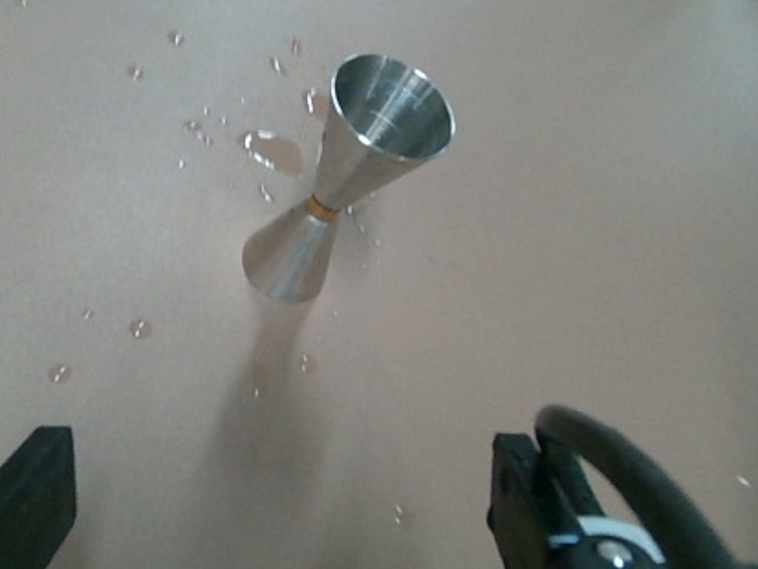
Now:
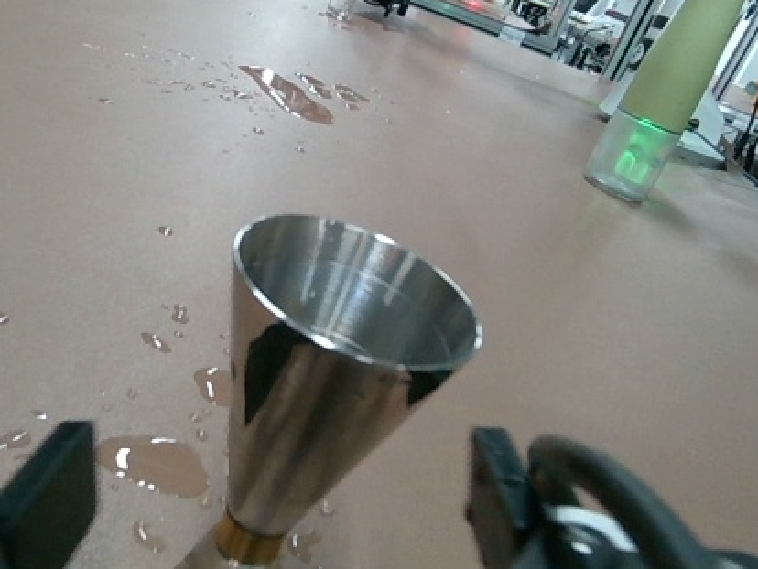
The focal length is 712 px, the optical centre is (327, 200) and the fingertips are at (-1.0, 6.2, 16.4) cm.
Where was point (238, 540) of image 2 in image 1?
[316, 208]
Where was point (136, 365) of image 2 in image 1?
[264, 83]
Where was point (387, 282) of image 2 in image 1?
[416, 97]
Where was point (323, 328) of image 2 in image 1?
[377, 112]
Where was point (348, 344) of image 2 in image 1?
[389, 125]
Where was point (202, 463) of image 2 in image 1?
[301, 155]
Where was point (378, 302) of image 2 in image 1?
[409, 106]
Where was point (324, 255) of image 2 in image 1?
[384, 76]
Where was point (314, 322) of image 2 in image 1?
[372, 108]
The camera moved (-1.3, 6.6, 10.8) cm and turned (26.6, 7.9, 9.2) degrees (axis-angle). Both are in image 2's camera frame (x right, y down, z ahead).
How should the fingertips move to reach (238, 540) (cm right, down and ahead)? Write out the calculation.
In image 1: (316, 208)
Lens distortion: small
Corrected for the turn = (316, 208) rotated by (-26.6, -7.9, -9.2) degrees = (239, 579)
Shift in y = 579 - 540 = 39 px
Pixels from centre = 579 - 200 = 379 px
Depth = (focal length · move down - pixels from centre · move ahead) / shift = (712 · 6.6 - 379 · 10.8) / 39 = (4699.2 - 4093.2) / 39 = 606 / 39 = 15.5 cm
Right of the camera = (x - centre x) · depth / focal length = (238 - 327) · 15.5 / 712 = -1.9 cm
Down from the camera = (y - centre y) · depth / focal length = (540 - 200) · 15.5 / 712 = 7.4 cm
From the fingertips = (right, down, depth) - fingertips = (-1.9, 7.4, 15.5) - (-1.0, 6.2, 16.4) = (-0.9, 1.2, -0.9) cm
Between the fingers? maybe
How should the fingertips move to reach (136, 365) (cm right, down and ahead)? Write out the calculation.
In image 1: (264, 83)
Lens distortion: small
Corrected for the turn = (264, 83) rotated by (-26.6, -7.9, -9.2) degrees = (166, 443)
Shift in y = 443 - 365 = 78 px
Pixels from centre = 443 - 200 = 243 px
Depth = (focal length · move down - pixels from centre · move ahead) / shift = (712 · 6.6 - 243 · 10.8) / 78 = (4699.2 - 2624.4) / 78 = 2074.8 / 78 = 26.6 cm
Right of the camera = (x - centre x) · depth / focal length = (136 - 327) · 26.6 / 712 = -7.1 cm
Down from the camera = (y - centre y) · depth / focal length = (365 - 200) · 26.6 / 712 = 6.2 cm
From the fingertips = (right, down, depth) - fingertips = (-7.1, 6.2, 26.6) - (-1.0, 6.2, 16.4) = (-6.1, 0.0, 10.2) cm
Between the fingers? no
